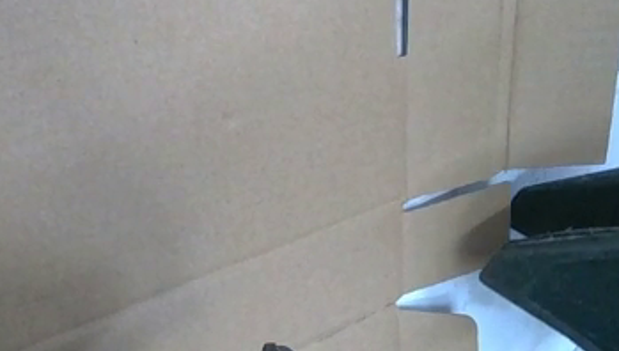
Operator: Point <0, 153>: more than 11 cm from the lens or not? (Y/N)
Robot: Y.
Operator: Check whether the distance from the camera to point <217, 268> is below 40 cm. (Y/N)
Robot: Y.
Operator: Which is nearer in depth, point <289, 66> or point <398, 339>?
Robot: Point <289, 66>.
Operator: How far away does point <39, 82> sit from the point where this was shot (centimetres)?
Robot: 14.2 cm.
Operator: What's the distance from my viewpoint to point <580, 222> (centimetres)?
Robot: 25.3 cm.
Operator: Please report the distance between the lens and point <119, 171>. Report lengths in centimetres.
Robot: 15.8 cm.
